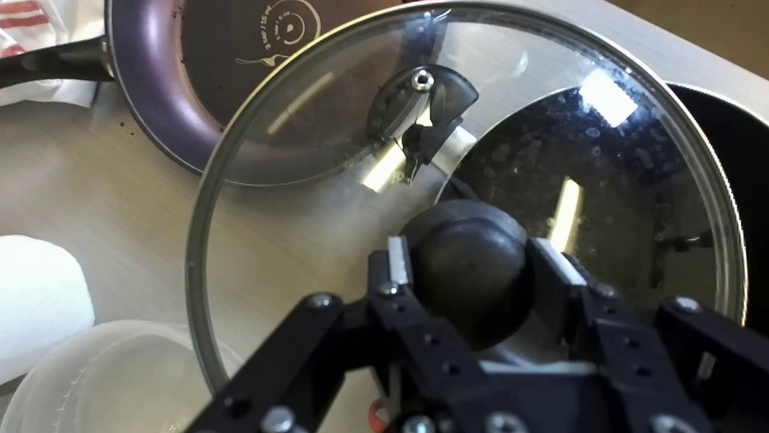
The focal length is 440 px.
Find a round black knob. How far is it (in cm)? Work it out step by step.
Position in the image: (471, 270)
Edges: (455, 199), (490, 346)
Apparent size = sqrt((490 - 455)**2 + (346 - 199)**2) = 151 px
Actual size ~ 5.6 cm
Depth = focal length * actual size / apparent size = 440 * 5.6 / 151 = 16.3 cm
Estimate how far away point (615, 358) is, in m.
0.09
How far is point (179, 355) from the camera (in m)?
0.46
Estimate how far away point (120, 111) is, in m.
0.47
